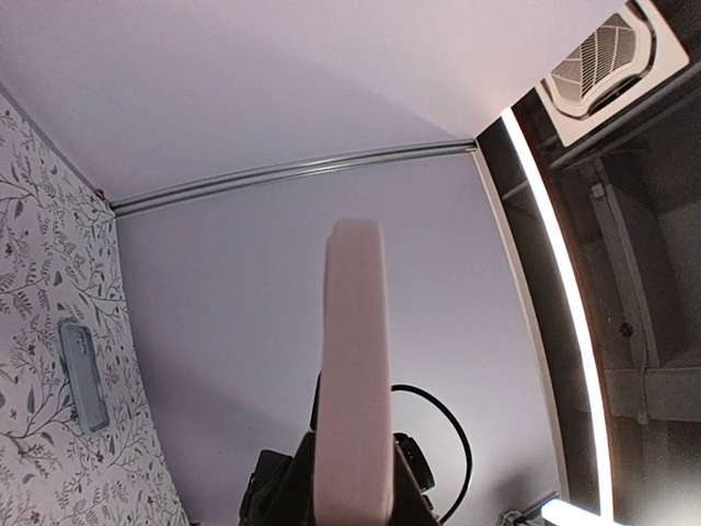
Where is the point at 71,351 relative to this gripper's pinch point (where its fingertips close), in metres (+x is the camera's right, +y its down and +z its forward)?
(-0.357, 0.068, 0.289)

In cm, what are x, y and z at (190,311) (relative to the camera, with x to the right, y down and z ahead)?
(-33.2, 11.3, 73.6)

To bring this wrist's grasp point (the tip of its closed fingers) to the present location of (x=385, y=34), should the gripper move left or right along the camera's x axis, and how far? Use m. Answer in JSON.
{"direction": "right", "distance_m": 0.054}

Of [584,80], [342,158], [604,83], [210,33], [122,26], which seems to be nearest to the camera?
[122,26]

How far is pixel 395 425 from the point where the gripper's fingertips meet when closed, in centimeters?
77.5

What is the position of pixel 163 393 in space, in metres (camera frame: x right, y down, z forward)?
(-0.382, 0.282, 0.678)

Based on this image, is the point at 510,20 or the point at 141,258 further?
the point at 141,258

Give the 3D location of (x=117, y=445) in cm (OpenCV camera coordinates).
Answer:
(-34.5, 28.1, 44.0)

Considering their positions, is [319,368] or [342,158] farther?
[342,158]

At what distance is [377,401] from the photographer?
0.214ft

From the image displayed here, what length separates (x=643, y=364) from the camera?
6.017 feet

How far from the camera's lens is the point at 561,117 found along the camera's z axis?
1.85 m

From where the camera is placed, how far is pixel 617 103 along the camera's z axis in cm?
143.8

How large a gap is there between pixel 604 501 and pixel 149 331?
2.74 metres

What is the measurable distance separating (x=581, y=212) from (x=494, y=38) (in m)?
2.34

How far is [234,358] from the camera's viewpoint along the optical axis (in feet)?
2.42

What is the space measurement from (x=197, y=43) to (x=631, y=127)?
88.83 inches

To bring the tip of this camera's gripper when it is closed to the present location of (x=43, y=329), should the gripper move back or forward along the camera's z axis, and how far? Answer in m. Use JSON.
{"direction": "forward", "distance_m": 0.247}

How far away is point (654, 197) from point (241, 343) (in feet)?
8.35

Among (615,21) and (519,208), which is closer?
(615,21)

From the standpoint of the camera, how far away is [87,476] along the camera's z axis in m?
0.33

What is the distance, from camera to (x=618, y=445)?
194.0 cm

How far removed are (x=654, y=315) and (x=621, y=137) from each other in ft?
3.62

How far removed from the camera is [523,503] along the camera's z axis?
795 mm

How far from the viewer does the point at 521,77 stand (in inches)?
26.31

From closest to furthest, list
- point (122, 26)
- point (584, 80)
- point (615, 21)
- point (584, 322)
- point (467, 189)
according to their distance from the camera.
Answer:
point (122, 26), point (467, 189), point (615, 21), point (584, 80), point (584, 322)

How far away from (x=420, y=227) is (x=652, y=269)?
1.99 metres
